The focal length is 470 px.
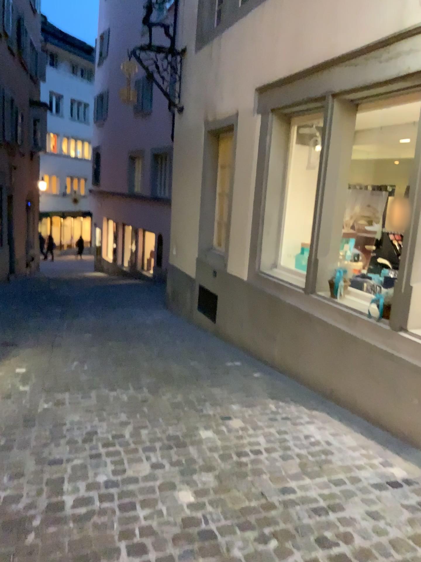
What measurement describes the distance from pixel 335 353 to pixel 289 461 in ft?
4.09

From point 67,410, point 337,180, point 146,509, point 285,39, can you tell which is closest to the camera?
point 146,509

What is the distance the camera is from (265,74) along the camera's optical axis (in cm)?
499

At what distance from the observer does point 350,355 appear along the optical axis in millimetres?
3559

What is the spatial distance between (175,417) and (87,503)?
3.82 ft

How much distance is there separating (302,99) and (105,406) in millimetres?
3163

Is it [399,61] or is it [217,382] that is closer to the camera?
[399,61]

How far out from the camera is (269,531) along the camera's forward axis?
2057 millimetres

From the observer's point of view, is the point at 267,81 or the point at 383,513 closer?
the point at 383,513

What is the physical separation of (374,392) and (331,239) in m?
1.37

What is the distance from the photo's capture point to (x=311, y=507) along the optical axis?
2248mm

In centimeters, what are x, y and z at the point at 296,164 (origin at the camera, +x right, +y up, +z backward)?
(84, 107, -455)

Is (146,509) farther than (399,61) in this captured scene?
No

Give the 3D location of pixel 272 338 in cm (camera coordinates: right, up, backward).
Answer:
(63, -64, -472)

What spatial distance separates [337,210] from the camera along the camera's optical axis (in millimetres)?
4008

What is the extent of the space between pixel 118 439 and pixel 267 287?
94.8 inches

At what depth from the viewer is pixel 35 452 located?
9.08 feet

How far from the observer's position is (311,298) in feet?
13.7

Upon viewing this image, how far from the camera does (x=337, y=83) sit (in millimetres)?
3764

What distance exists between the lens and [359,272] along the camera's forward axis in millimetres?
4020

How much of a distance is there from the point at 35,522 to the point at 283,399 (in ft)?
7.15

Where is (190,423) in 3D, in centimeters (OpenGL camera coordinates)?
(-13, -103, -325)

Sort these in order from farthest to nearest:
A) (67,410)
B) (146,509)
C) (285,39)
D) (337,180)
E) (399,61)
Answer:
(285,39), (337,180), (67,410), (399,61), (146,509)
